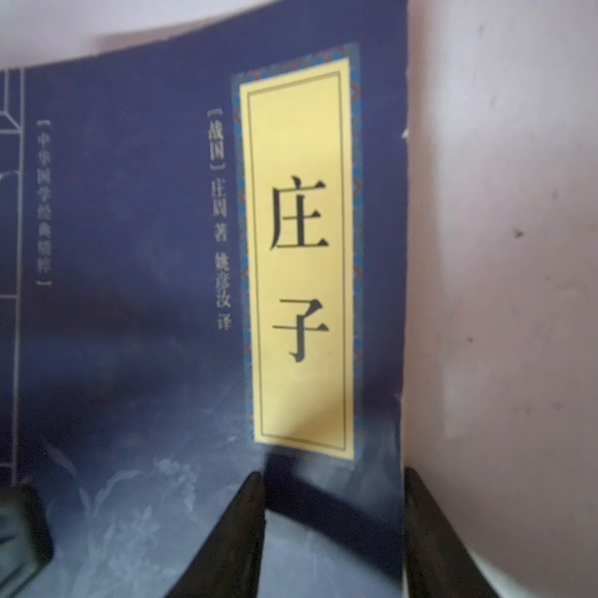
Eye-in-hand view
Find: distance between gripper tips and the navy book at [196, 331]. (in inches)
Something like 2.4 in.
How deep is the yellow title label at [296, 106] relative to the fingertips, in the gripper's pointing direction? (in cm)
Close to 3.7 cm.
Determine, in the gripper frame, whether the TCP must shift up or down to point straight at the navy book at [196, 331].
For pointing at the navy book at [196, 331], the required vertical shift in the end effector's frame is up.
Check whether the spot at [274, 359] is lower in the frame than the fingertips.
No.
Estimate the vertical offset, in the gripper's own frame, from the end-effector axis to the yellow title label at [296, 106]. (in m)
For the arm to point straight at the yellow title label at [296, 106], its up/down shift in the gripper's frame is 0.091 m up.
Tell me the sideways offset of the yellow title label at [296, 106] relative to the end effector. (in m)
0.012 m to the left to line up with the yellow title label at [296, 106].
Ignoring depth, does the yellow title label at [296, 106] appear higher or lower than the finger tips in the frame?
In the frame, the yellow title label at [296, 106] appears higher than the finger tips.
